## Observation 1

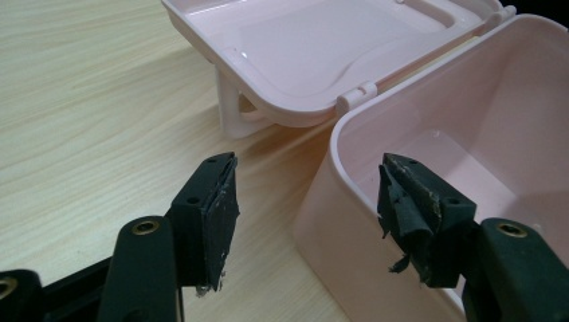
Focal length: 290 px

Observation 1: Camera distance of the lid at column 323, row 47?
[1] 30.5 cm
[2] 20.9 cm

[2] 20.9 cm

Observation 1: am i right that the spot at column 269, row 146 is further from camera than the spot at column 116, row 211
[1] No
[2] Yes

[2] Yes

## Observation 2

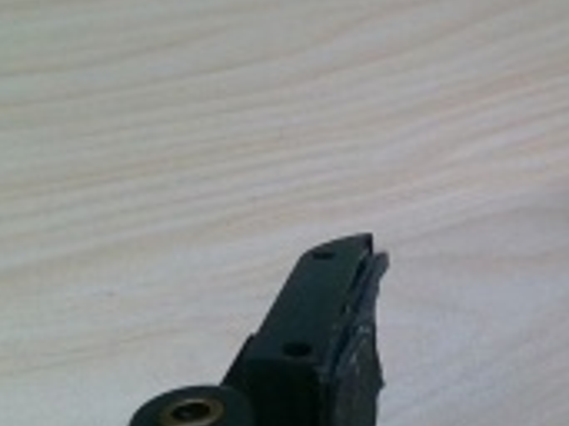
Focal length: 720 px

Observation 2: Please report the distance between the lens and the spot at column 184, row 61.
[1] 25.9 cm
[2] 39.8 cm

[1] 25.9 cm

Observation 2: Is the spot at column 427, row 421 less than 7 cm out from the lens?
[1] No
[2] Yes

[1] No

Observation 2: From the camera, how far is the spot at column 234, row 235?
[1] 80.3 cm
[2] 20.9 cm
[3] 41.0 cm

[2] 20.9 cm

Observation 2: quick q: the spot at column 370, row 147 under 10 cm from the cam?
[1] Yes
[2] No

[2] No

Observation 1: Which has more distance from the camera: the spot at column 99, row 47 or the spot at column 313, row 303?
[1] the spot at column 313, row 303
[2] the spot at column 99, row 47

[2] the spot at column 99, row 47

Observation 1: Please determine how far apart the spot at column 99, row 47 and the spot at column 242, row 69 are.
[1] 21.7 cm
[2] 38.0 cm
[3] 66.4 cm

[1] 21.7 cm

